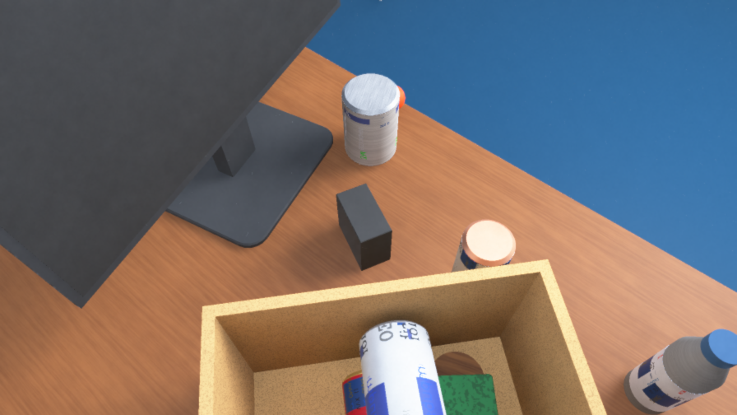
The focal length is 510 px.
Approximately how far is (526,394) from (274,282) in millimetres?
311

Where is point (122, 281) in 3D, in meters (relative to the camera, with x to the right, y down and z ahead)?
(-0.301, 0.090, 0.627)

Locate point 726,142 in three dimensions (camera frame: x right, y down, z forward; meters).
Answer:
(1.355, -0.244, 1.935)

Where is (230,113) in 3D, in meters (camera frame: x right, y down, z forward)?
(-0.166, -0.114, 0.618)

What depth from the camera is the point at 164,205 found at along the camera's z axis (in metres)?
0.570

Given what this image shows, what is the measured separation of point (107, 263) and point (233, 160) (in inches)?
8.64

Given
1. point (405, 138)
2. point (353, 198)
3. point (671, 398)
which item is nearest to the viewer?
point (671, 398)

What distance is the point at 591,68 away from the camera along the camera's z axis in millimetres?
2161

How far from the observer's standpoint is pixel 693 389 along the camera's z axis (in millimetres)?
458

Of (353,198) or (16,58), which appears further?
(353,198)

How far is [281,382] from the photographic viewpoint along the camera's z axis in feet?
1.826

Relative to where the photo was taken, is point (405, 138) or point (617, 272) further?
point (405, 138)

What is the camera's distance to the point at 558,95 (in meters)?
2.077

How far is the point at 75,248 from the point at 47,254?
0.029 m

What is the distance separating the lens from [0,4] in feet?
1.089

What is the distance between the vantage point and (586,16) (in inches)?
92.66

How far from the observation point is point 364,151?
692mm

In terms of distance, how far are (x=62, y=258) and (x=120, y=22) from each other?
8.49 inches

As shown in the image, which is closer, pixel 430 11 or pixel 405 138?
pixel 405 138

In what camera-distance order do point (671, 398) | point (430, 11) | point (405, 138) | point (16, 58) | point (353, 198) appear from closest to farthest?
point (16, 58) < point (671, 398) < point (353, 198) < point (405, 138) < point (430, 11)

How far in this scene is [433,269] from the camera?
63.3cm

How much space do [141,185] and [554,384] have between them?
43.7 cm

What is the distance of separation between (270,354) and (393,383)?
0.514ft
